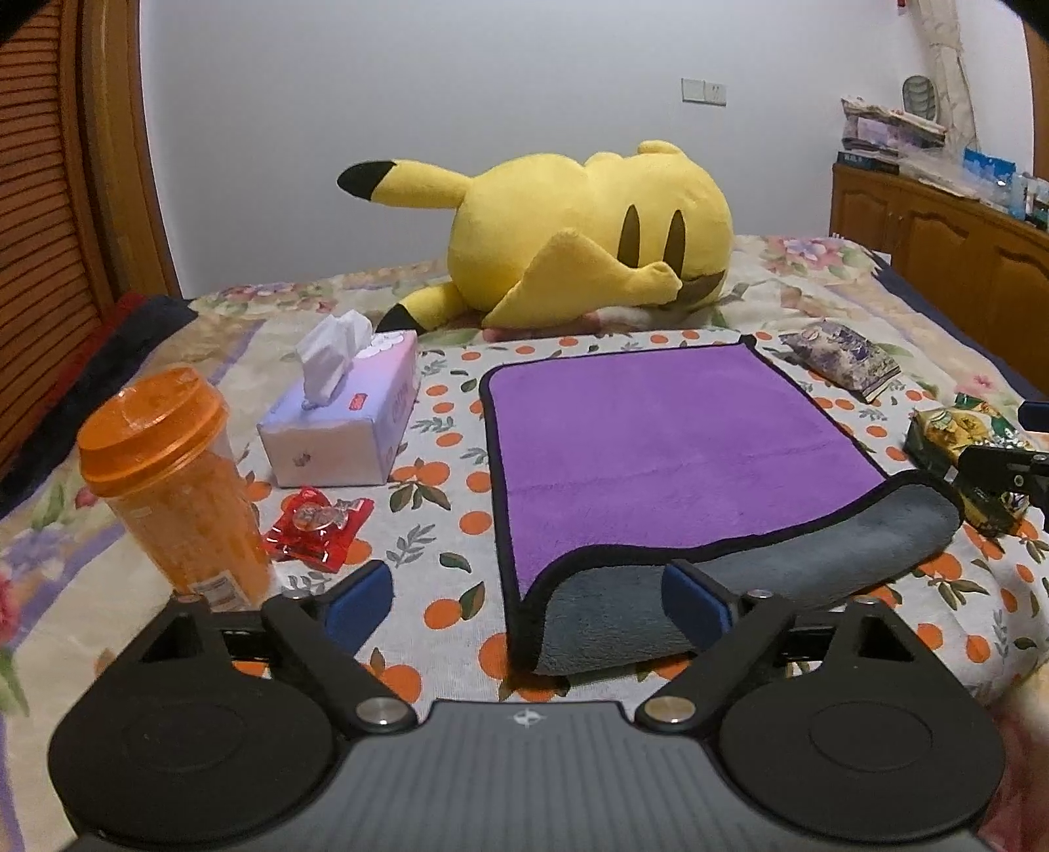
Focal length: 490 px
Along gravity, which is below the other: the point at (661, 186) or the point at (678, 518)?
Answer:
It's the point at (678, 518).
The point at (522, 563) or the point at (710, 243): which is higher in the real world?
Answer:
It's the point at (710, 243).
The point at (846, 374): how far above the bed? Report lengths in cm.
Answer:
Its height is 1.8 centimetres.
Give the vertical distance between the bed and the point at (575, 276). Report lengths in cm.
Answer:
It's 7.0 centimetres up.
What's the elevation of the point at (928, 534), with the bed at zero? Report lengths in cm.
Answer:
It's 1.9 centimetres up.
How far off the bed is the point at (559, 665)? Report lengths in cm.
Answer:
It's 1.9 centimetres up.
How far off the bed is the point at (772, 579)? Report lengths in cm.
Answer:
It's 2.0 centimetres up.
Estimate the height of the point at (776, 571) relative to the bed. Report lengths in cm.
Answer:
It's 2.0 centimetres up.
